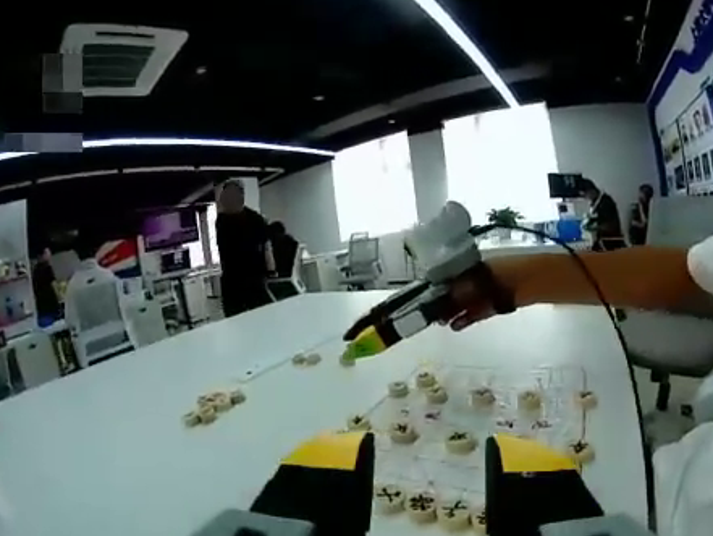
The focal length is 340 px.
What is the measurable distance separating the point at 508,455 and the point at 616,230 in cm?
391.9

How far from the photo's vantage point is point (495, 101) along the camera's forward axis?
4.342 m

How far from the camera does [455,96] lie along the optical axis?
4.353m

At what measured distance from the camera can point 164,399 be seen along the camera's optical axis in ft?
1.682

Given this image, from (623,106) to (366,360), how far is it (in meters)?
5.201

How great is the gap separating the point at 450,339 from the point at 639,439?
16.18 inches

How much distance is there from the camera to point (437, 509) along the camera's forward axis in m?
0.202

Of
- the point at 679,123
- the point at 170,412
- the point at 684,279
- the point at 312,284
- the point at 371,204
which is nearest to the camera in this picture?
the point at 684,279

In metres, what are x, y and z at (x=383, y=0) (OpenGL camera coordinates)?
(0.105, 2.237, -2.231)

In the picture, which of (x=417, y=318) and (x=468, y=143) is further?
(x=468, y=143)

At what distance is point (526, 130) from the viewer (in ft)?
14.010

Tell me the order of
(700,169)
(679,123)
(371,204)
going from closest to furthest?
(700,169)
(679,123)
(371,204)

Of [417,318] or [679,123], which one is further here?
[679,123]

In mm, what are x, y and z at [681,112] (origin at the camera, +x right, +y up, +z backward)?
(3100, 1654, -1966)

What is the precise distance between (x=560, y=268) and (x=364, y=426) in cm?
29.3

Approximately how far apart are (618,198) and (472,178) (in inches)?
86.46

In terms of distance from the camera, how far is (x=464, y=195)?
4928 mm

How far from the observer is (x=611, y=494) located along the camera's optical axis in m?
0.160

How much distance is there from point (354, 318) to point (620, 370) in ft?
2.167

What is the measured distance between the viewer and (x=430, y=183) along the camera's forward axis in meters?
5.251

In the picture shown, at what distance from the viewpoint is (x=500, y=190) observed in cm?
459.3

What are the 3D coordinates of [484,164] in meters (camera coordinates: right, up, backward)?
(1.860, 1.575, -4.711)

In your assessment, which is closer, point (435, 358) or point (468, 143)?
point (435, 358)
